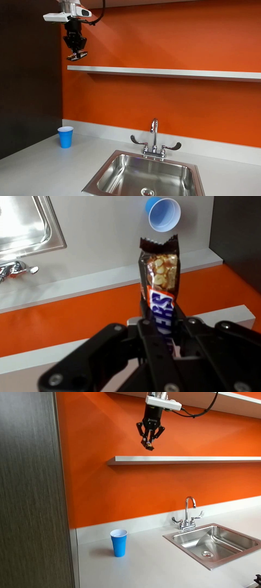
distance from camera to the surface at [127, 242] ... 709 mm
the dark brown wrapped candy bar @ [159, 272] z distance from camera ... 150 mm
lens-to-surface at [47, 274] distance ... 730 mm
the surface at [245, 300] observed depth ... 588 mm
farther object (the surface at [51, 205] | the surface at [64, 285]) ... the surface at [64, 285]
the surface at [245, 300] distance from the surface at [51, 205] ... 645 mm
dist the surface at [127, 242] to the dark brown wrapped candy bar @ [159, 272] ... 585 mm
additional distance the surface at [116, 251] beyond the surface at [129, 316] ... 131 mm
